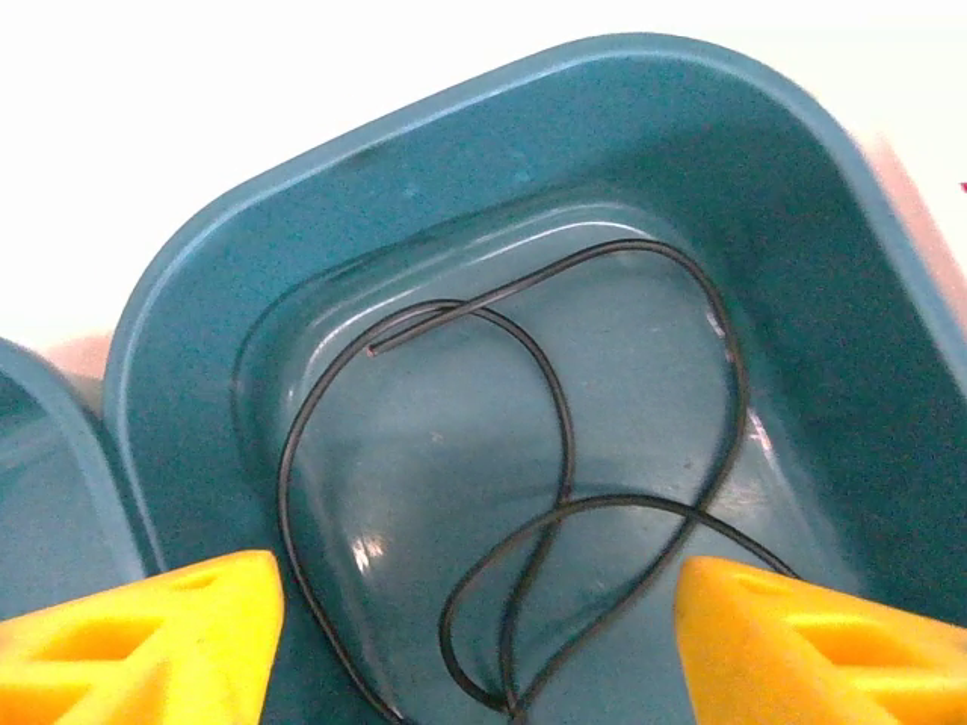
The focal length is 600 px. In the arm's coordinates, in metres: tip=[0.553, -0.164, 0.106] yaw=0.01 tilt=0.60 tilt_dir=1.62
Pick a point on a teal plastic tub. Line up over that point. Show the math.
Teal plastic tub: pixel (676, 142)
Going straight down, the gripper lands at: (484, 523)
Error right in the image ≈ 0.046 m
Error up in the image ≈ 0.096 m
Image right, in the arm's axes = (cos(yaw), sin(yaw)) = (cos(0.01), sin(0.01)) = (1.000, 0.010)
Image up, in the arm's axes = (-sin(yaw), cos(yaw)) = (-0.010, 1.000)
Move = error right × image right + error up × image up = 0.046 × (1.000, 0.010) + 0.096 × (-0.010, 1.000) = (0.045, 0.096) m
Target = tip + move = (0.553, -0.164) + (0.045, 0.096) = (0.598, -0.068) m
Length of the move = √(0.045² + 0.096²) = 0.106 m
Lined up already (within 0.02 m)? 0.106 ≥ 0.02, so no
